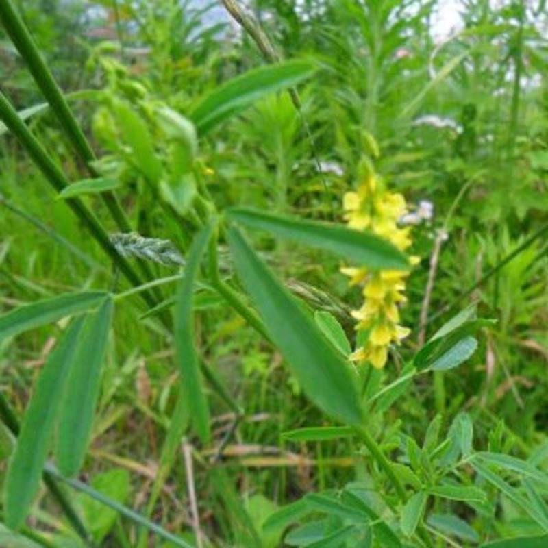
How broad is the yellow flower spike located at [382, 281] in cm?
1.7 centimeters
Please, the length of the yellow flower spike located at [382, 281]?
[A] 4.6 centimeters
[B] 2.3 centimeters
[A]
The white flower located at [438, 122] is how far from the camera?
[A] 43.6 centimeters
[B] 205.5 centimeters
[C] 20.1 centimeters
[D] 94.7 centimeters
[D]
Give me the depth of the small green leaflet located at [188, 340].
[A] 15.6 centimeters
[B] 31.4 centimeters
[B]
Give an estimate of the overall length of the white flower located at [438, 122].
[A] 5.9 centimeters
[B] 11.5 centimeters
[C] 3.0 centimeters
[C]
